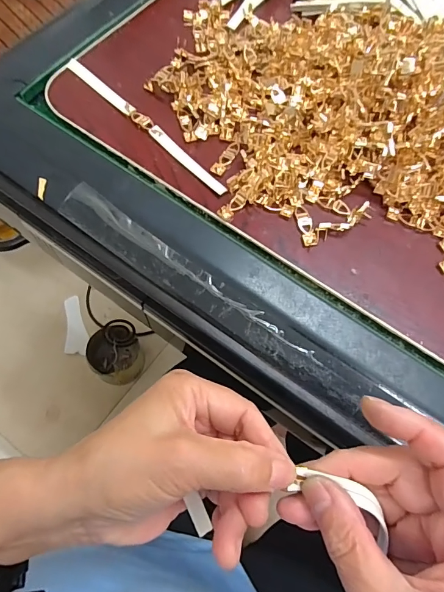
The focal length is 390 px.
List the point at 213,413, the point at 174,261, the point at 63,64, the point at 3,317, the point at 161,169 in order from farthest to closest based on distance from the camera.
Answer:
the point at 3,317
the point at 63,64
the point at 161,169
the point at 174,261
the point at 213,413

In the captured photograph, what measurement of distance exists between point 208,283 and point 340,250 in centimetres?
11.4

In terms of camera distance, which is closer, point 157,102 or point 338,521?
point 338,521

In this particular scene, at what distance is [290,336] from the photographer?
0.985 feet

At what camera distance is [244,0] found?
448 millimetres

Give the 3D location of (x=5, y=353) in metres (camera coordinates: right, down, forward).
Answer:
(-0.582, 0.155, 1.020)

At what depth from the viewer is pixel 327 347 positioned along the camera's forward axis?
0.296 m

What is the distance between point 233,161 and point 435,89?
17.2 centimetres

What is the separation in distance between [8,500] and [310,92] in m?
0.387

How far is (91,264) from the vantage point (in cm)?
35.4

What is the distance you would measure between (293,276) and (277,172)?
0.092 meters

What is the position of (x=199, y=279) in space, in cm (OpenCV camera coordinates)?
(-1.9, -1.3, 31.5)

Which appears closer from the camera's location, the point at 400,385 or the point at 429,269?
the point at 400,385

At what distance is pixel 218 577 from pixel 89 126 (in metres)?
0.441

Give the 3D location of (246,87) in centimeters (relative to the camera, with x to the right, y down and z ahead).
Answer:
(2.3, -20.1, 39.0)

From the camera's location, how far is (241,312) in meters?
0.307

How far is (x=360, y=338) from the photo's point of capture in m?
0.300

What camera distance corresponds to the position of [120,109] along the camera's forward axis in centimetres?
37.8

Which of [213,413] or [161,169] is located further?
[161,169]

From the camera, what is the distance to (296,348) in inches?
11.71

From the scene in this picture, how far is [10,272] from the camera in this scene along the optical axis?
3.514 feet

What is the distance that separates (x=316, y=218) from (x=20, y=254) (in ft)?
3.231

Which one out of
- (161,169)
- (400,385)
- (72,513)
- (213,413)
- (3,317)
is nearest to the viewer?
(72,513)
